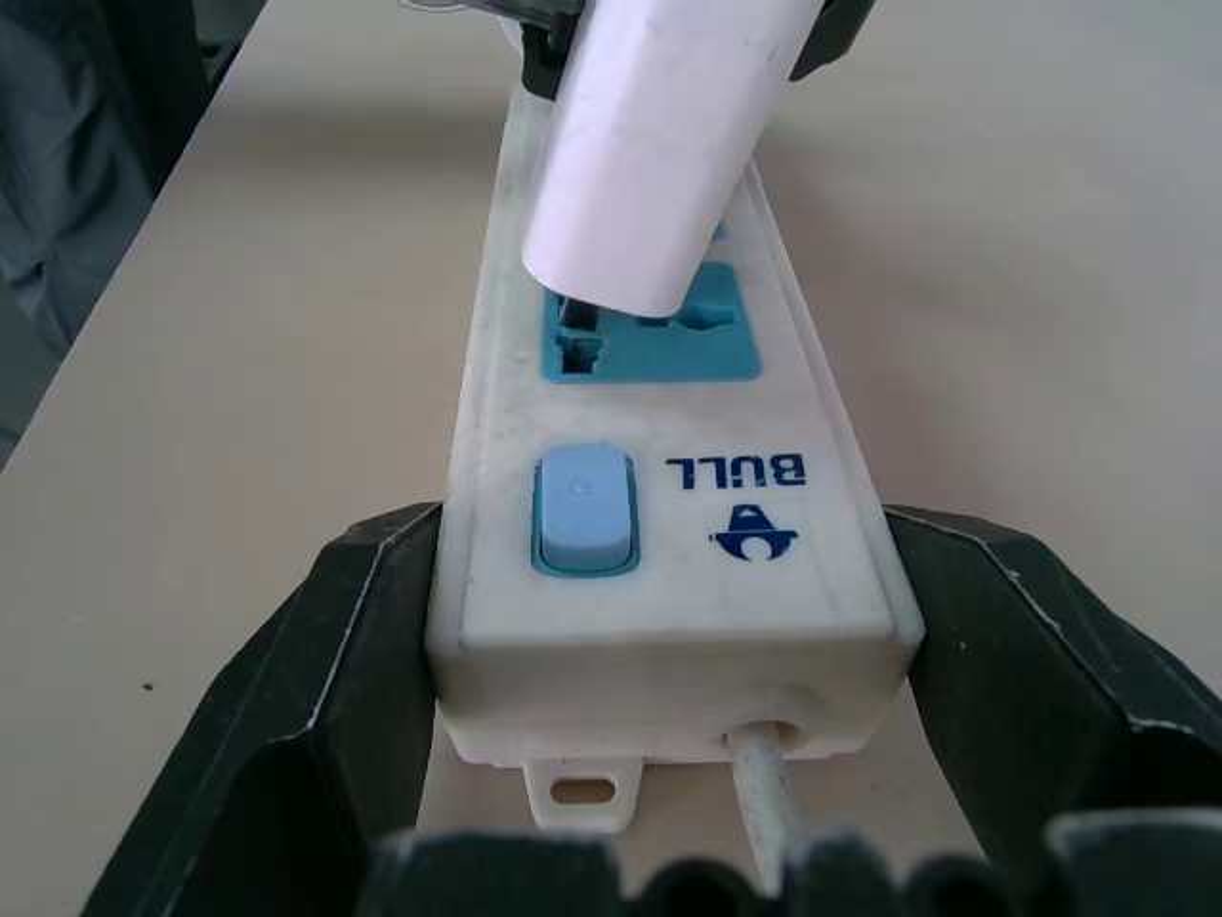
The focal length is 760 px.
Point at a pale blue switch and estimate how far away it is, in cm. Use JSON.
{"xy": [583, 478], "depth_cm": 8.8}
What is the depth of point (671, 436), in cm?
9.8
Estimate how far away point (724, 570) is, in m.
0.08
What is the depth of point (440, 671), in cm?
8.0
